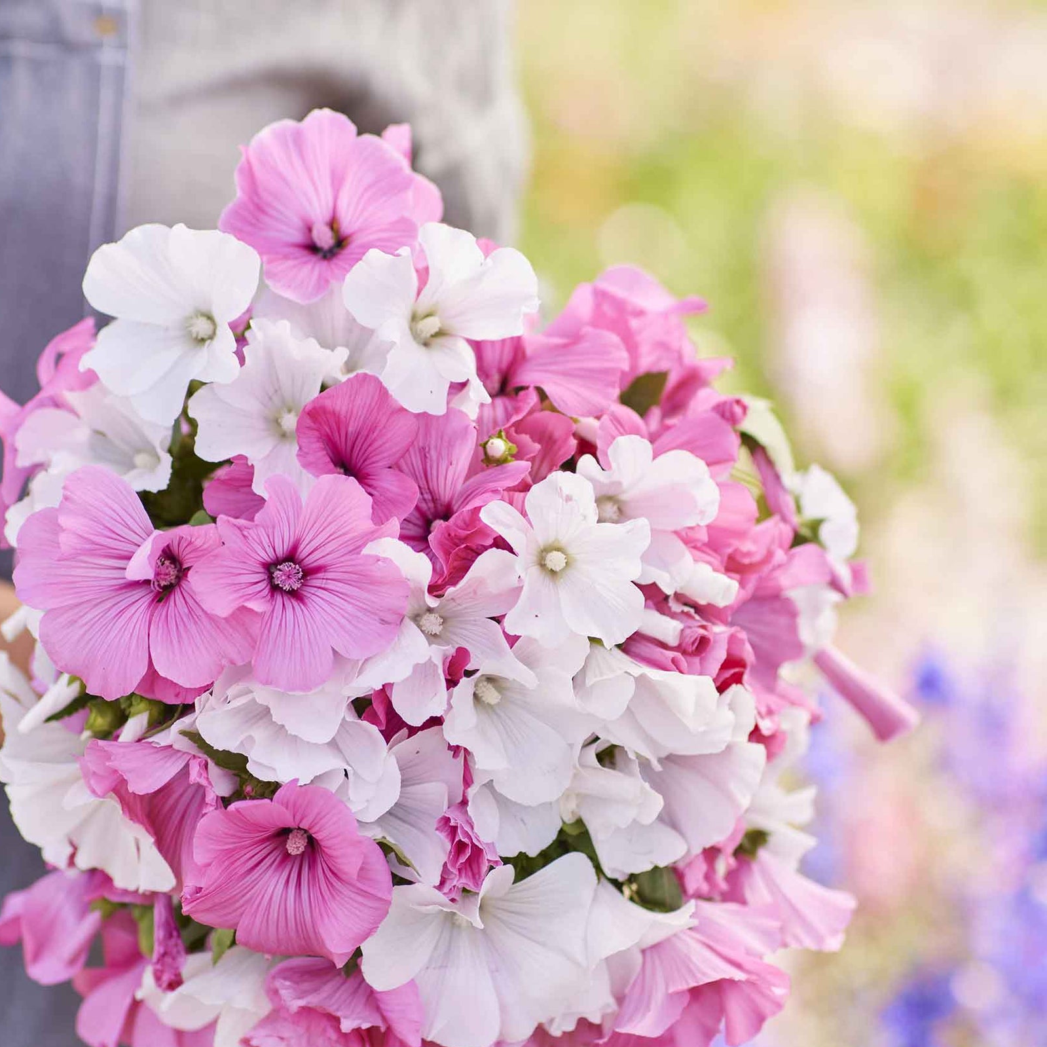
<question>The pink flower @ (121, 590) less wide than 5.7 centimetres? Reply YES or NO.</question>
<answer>NO</answer>
